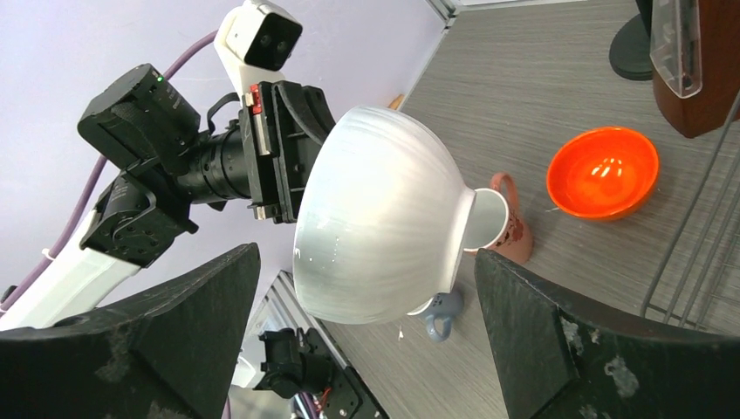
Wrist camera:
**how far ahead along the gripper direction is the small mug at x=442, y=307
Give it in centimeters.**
13.3 centimeters

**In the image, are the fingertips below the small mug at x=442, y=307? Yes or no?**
no

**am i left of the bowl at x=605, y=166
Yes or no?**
yes

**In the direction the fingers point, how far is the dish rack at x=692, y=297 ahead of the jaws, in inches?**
3.2 inches

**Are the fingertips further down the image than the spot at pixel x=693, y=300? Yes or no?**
no

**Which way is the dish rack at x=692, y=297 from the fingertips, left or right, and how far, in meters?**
0.307 meters right

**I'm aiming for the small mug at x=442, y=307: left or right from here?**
right

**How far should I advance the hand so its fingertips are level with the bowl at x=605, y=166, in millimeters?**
237 millimeters

